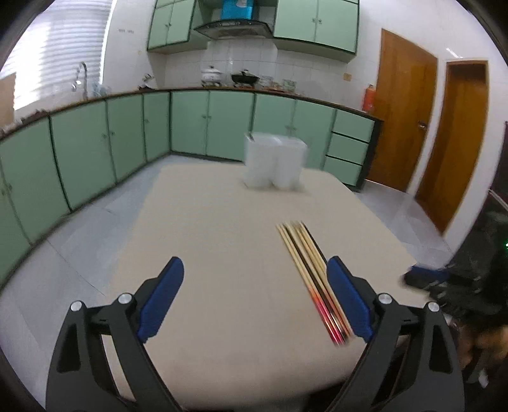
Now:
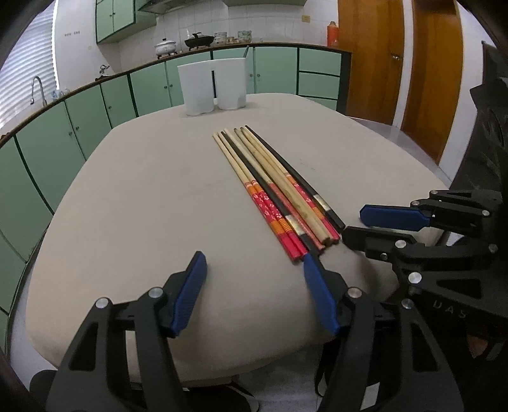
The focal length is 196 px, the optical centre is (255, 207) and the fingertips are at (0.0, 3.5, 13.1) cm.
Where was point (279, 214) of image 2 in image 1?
[329, 315]
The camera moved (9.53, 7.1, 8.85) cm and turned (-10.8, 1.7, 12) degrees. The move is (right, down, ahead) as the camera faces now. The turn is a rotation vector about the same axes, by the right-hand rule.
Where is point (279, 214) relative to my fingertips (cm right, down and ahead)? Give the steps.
Match in image 1: (329, 315)
Lens distortion: too large to triangulate
Estimated depth: about 15.0 cm
Right of the camera = (x - centre x) * depth / focal length = (279 - 255) * 15.0 / 196 = 1.8 cm
Down from the camera = (y - centre y) * depth / focal length = (214 - 207) * 15.0 / 196 = 0.5 cm
Offset = (right, down, depth) - fingertips = (1.8, 0.5, 15.0) - (0.0, 3.5, 13.1) = (1.8, -3.0, 1.9) cm
Between the fingers? no
